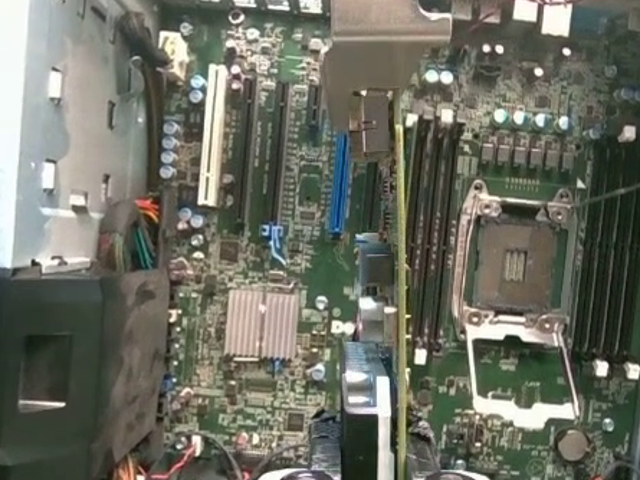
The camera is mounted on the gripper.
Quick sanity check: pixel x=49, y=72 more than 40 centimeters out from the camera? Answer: nope
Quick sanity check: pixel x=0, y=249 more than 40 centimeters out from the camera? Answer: nope
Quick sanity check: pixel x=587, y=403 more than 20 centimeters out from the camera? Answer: yep
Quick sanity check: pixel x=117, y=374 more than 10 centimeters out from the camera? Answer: yep
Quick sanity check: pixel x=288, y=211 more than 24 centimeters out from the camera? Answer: yep
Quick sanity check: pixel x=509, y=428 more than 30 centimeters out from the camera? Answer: yep
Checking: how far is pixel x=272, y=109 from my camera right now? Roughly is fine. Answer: Looks like 36 centimeters.
